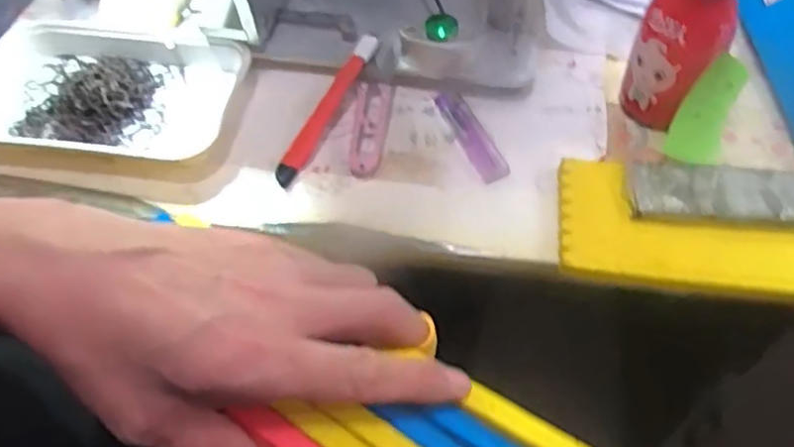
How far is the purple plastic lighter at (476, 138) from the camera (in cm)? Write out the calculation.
Endpoints: (443, 92), (500, 180)
Physical size ~ 7.0 cm
Apparent size = sqrt((500 - 443)**2 + (180 - 92)**2) = 105 px
Focal length ~ 640 px
Distance = focal length * physical size / apparent size = 640 * 7.0 / 105 = 42.7 cm
